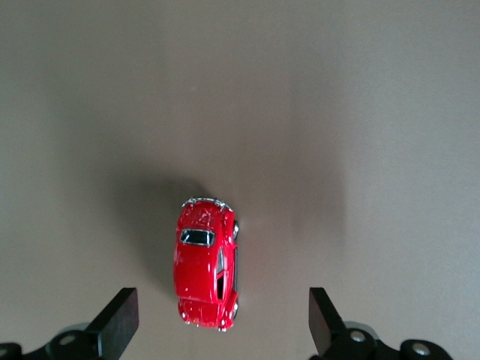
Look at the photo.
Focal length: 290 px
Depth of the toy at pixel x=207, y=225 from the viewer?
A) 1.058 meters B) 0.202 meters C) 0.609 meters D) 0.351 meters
B) 0.202 meters
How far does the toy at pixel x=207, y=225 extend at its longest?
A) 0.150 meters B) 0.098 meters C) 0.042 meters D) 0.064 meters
B) 0.098 meters
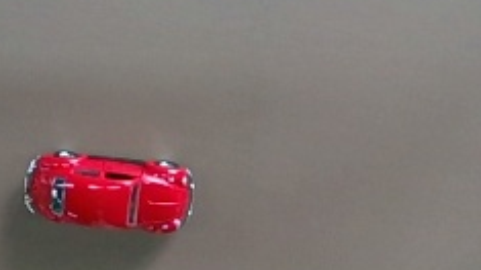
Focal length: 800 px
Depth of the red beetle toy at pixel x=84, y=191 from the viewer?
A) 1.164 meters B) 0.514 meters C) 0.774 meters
B) 0.514 meters
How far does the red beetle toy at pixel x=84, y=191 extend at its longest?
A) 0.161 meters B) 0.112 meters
B) 0.112 meters
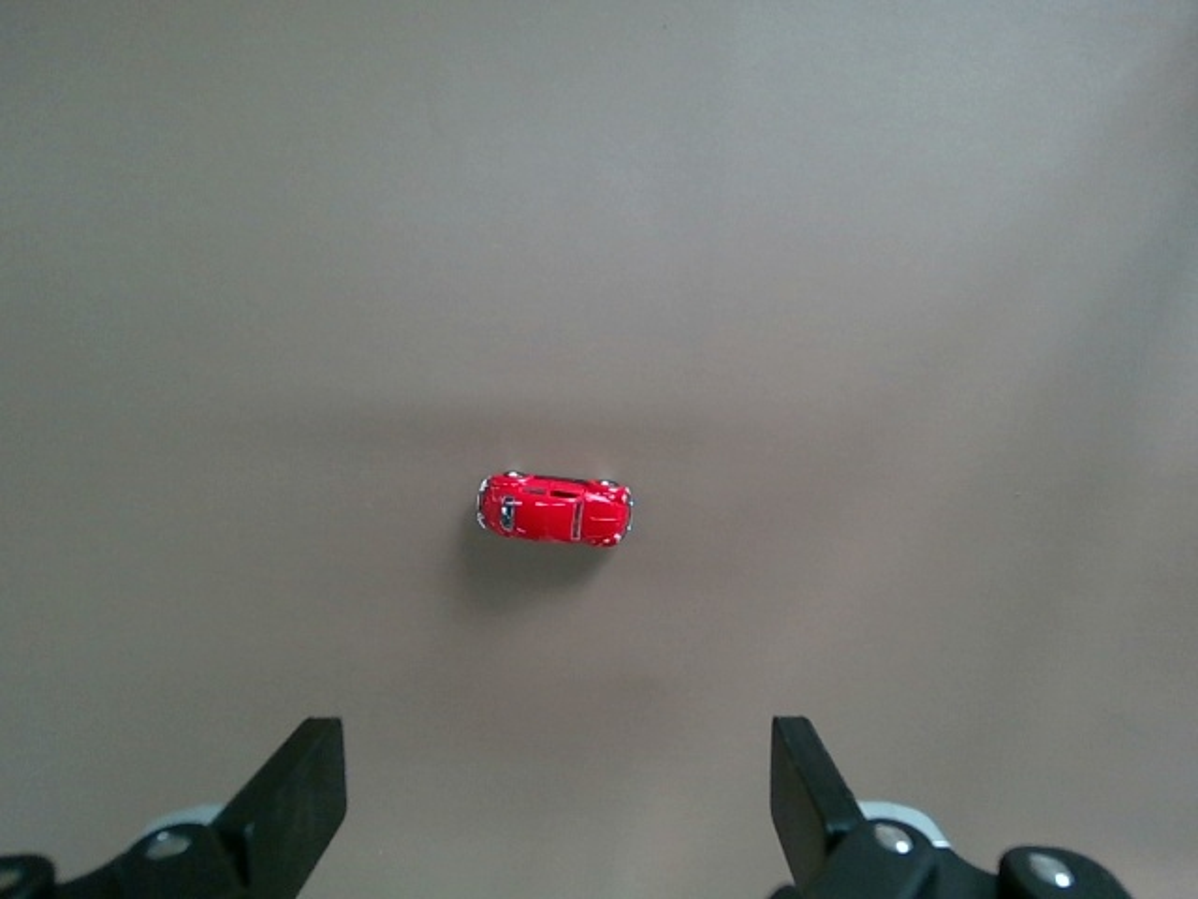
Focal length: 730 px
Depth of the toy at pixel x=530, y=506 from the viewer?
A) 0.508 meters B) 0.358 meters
A) 0.508 meters
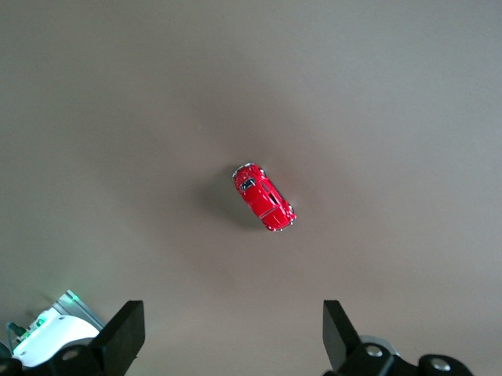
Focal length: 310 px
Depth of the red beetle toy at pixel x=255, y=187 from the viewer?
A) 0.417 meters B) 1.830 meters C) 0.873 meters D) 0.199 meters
A) 0.417 meters
